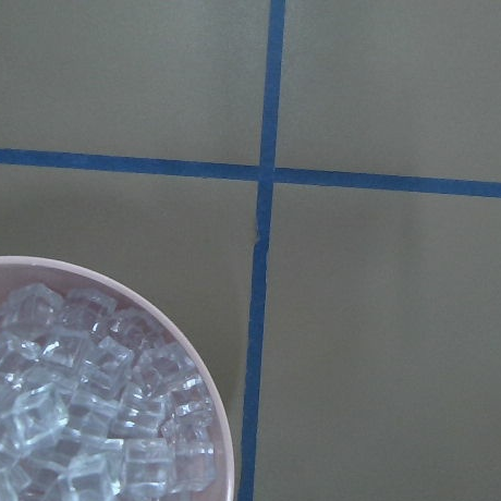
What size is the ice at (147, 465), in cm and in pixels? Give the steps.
True size ≈ 3.0 cm
Edge pixels: (146, 439), (149, 497)
Apparent size = √((149 - 146)² + (497 - 439)²) = 58 px
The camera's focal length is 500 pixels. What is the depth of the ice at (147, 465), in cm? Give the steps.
Depth = focal length × true size / apparent size = 500 × 3.0 / 58 = 25.9 cm
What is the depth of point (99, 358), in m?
0.27
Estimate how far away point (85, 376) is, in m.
0.27
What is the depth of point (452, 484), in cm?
33.3
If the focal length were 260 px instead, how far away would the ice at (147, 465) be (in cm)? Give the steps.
Depth = focal length × true size / apparent size = 260 × 3.0 / 58 = 13.4 cm
